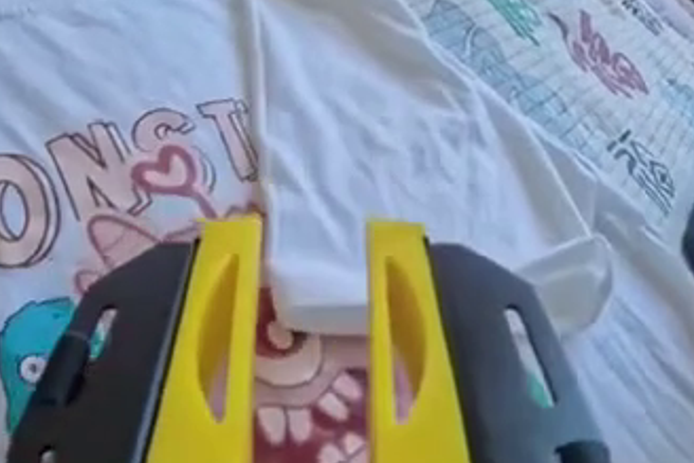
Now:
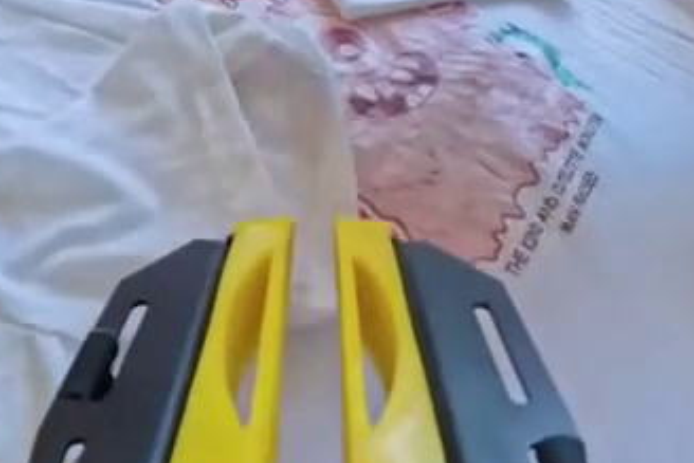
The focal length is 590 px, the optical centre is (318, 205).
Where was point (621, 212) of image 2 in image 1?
out of view
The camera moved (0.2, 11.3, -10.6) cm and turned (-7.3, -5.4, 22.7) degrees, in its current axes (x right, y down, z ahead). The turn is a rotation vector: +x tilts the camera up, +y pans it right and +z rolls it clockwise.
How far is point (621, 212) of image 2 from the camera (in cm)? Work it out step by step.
Match in image 1: out of view, so can't triangulate
Depth ≈ 29.2 cm
